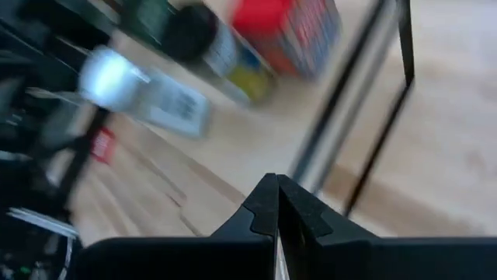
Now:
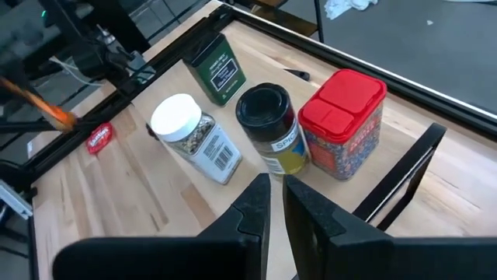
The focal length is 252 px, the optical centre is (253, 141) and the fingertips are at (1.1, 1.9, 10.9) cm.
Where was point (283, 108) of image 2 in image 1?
[196, 21]
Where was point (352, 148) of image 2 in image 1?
[305, 39]
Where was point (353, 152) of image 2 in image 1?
[309, 43]
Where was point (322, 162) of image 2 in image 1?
[287, 70]
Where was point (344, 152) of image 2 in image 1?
[295, 47]
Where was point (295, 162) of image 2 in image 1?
[256, 82]
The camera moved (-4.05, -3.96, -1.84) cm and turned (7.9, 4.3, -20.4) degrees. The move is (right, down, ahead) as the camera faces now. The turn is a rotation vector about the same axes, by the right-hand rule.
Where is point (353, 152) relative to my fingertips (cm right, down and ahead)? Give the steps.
Match in image 1: (309, 43)
Lens distortion: small
Without the rotation = (309, 43) rotated by (-7.9, -4.3, 20.4) degrees = (311, 102)
Disparity in y = 102 - 152 = -50 px
Pixels from centre = 102 - 141 = -39 px
Depth = (focal length * move down - pixels from centre * move ahead) / disparity = (252 * (-3.96) - (-39) * (-1.84)) / (-50) = (-997.92 - 71.76) / (-50) = -1069.68 / (-50) = 21.4 cm
Right of the camera = (x - centre x) * depth / focal length = (353 - 253) * 21.4 / 252 = 8.5 cm
Down from the camera = (y - centre y) * depth / focal length = (152 - 141) * 21.4 / 252 = 0.9 cm
From the fingertips = (right, down, depth) - fingertips = (8.5, 0.9, 21.4) - (1.1, 1.9, 10.9) = (7.4, -1.0, 10.5) cm
If I closed now, would that point be between the fingertips? no
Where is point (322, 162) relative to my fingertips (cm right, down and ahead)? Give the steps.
Match in image 1: (287, 70)
Lens distortion: small
Without the rotation = (287, 70) rotated by (-7.9, -4.3, 20.4) degrees = (283, 118)
Disparity in y = 118 - 162 = -44 px
Pixels from centre = 118 - 141 = -23 px
Depth = (focal length * move down - pixels from centre * move ahead) / disparity = (252 * (-3.96) - (-23) * (-1.84)) / (-44) = (-997.92 - 42.32) / (-44) = -1040.24 / (-44) = 23.6 cm
Right of the camera = (x - centre x) * depth / focal length = (322 - 253) * 23.6 / 252 = 6.5 cm
Down from the camera = (y - centre y) * depth / focal length = (162 - 141) * 23.6 / 252 = 2.0 cm
From the fingertips = (right, down, depth) - fingertips = (6.5, 2.0, 23.6) - (1.1, 1.9, 10.9) = (5.4, 0.1, 12.7) cm
If I closed now, would that point be between the fingertips? no
